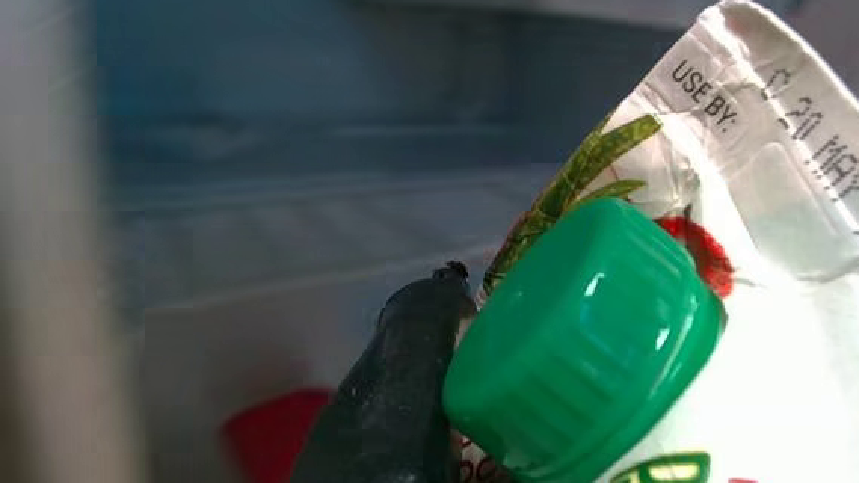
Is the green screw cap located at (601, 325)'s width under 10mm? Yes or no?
No
